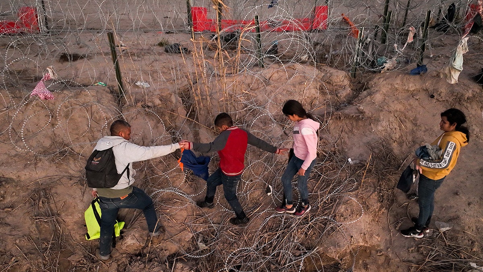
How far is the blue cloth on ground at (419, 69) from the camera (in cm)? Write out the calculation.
Edge pixels: (410, 70), (427, 70)
Real size ≈ 25.5 cm
Size in pixels = 427 - 410 = 17 px
Focal length ≈ 320 px
Distance from the camera = focal length · real size / size in pixels = 320 · 25.5 / 17 = 480.0 cm
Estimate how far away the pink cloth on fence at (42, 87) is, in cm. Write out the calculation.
Edge pixels: (46, 72), (46, 99)
Real size ≈ 32.9 cm
Size in pixels = 99 - 72 = 27 px
Distance from the camera = focal length · real size / size in pixels = 320 · 32.9 / 27 = 389.9 cm
